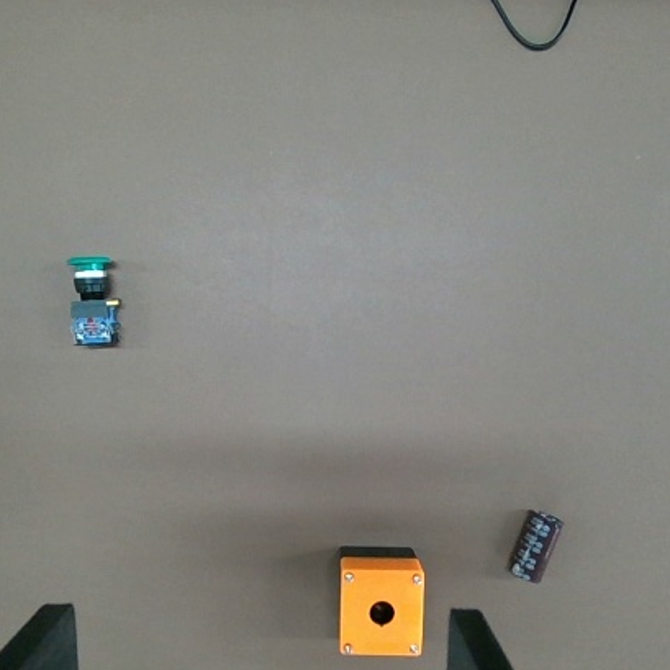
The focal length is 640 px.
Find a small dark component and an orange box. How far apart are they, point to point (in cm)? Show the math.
Small dark component: at (541, 529), depth ≈ 58.4 cm
Orange box: at (380, 579), depth ≈ 55.1 cm
Offset across the image ≈ 15.6 cm
Depth offset = 58.4 - 55.1 = 3.3 cm
Straight-line distance = √(offset across the image² + depth offset²) = √(15.6² + 3.3²) = 15.9 cm
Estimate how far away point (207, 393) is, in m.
0.60
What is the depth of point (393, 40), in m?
0.56
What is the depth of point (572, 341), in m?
0.59
